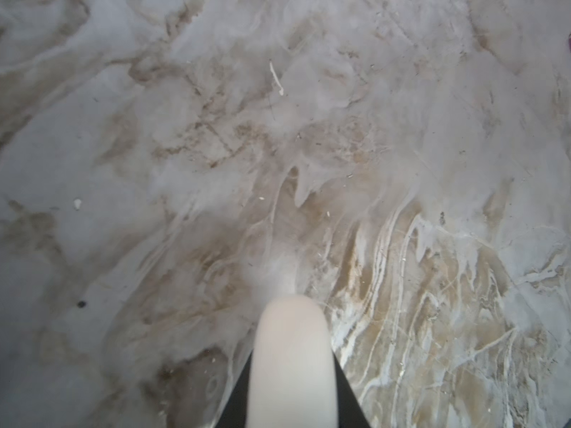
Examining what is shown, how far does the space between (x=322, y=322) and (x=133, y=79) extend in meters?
0.12

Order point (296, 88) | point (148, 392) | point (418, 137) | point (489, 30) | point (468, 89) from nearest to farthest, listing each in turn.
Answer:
1. point (148, 392)
2. point (296, 88)
3. point (418, 137)
4. point (468, 89)
5. point (489, 30)

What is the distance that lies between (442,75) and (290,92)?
13.9 centimetres

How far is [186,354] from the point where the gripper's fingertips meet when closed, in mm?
46

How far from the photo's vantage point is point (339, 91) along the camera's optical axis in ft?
0.51

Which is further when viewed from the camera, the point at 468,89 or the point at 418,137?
the point at 468,89

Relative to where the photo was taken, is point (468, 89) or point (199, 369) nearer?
point (199, 369)

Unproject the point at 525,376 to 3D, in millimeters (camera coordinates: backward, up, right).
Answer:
(-188, -125, 198)

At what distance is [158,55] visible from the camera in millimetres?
118

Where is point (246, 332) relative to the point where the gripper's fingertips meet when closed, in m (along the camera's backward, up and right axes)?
(-0.023, 0.001, -0.020)

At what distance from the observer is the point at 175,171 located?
0.371 ft

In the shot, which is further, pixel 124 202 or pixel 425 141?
pixel 425 141

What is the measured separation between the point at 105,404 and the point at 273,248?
9.0cm

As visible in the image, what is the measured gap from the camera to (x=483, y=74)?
21.6cm

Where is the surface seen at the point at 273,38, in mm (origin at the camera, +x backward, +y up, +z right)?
(-142, 93, -7)

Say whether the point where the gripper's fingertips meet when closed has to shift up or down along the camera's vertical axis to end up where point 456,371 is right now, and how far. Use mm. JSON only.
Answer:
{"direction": "down", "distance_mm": 47}

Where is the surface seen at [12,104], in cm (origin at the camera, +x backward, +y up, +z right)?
(-9.6, 3.9, -10.4)

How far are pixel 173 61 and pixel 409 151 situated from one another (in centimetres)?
15.2

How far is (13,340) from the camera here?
8.6cm

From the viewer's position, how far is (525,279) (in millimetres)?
203

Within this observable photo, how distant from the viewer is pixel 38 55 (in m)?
0.10

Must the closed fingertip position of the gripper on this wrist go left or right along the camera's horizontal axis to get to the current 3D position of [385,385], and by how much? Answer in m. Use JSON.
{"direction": "right", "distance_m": 0.059}

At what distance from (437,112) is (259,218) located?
16.3 centimetres

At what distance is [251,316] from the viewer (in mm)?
116

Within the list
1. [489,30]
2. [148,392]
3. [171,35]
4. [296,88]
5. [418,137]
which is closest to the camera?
[148,392]

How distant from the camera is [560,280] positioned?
0.22 m

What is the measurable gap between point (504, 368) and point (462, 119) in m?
0.19
